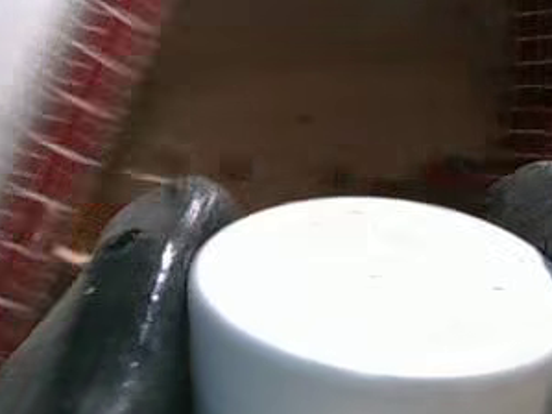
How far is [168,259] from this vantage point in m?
0.075

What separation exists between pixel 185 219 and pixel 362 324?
27 mm

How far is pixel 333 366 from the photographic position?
59 mm

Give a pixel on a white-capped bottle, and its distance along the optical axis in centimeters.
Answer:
(383,359), 6.0 centimeters

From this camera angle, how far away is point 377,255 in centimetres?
7.5

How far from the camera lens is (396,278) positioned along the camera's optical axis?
0.071m

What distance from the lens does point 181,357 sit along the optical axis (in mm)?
69

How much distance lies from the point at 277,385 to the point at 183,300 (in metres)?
0.015

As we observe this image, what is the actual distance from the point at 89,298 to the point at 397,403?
3.1cm

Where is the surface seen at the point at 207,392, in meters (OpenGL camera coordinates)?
(-0.006, -0.016, -0.067)

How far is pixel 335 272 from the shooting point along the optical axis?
0.236 feet

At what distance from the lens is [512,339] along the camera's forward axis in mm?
63

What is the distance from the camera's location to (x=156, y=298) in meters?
0.071

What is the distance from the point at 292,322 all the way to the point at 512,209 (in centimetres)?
3.6

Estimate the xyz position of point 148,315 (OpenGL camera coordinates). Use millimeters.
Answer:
(-11, -10, -69)
